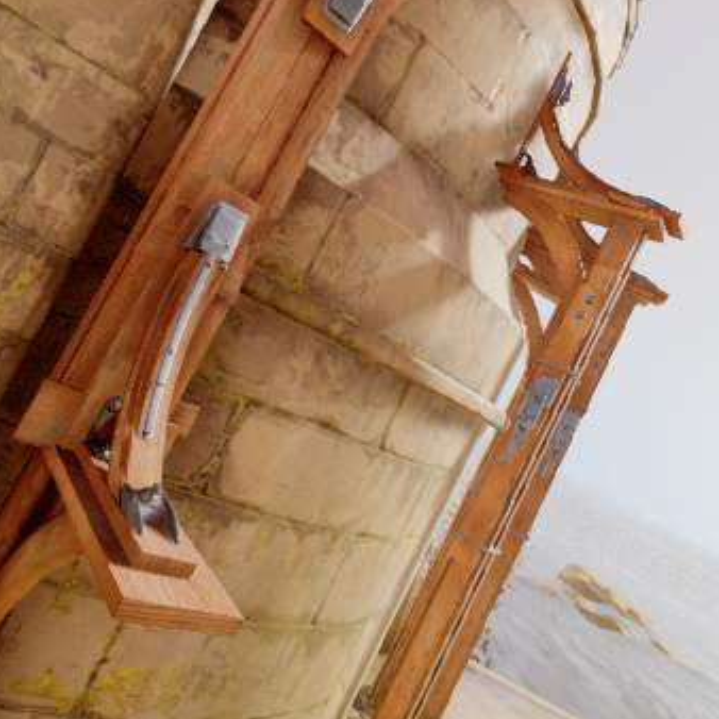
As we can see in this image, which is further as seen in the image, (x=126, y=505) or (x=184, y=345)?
(x=184, y=345)

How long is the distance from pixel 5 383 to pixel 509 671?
18989 millimetres

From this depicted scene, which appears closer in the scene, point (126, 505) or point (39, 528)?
point (126, 505)

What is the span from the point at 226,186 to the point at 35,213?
0.80 meters

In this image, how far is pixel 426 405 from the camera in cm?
448

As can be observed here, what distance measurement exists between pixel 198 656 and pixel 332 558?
0.91 metres

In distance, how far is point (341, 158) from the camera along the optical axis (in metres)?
3.76

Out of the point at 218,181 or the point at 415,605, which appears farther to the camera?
the point at 415,605

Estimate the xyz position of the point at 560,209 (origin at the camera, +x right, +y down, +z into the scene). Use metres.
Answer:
(1.49, -1.11, 4.79)

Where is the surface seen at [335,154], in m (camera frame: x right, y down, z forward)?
(-0.11, -1.14, 3.73)

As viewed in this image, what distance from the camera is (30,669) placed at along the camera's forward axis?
11.6 feet

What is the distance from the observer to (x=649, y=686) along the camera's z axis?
24.5 metres

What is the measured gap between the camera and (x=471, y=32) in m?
4.26

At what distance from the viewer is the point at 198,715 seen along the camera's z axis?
160 inches

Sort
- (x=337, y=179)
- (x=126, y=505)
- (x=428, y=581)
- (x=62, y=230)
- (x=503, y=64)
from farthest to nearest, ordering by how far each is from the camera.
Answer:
(x=428, y=581)
(x=503, y=64)
(x=337, y=179)
(x=62, y=230)
(x=126, y=505)

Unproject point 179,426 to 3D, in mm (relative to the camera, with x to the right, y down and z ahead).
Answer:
(-770, 285, 3124)

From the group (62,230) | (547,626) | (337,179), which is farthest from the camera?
(547,626)

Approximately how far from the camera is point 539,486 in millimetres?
5756

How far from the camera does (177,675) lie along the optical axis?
3884 mm

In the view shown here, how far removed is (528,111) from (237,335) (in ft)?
9.26

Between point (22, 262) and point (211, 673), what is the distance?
2.47 meters

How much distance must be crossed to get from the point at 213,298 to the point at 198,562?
3.83 ft

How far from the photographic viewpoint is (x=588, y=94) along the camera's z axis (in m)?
5.56
